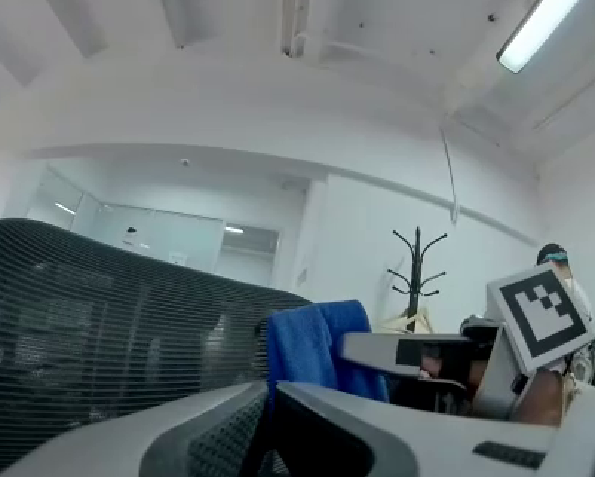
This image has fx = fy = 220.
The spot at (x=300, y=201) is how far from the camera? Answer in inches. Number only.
139.1
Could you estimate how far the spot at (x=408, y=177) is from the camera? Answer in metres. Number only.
1.632
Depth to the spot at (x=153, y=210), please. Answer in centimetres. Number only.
333.6
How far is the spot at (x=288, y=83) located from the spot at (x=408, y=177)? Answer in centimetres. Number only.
125.0
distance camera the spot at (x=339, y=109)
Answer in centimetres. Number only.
176.1
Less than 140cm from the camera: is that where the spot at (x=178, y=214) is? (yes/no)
no
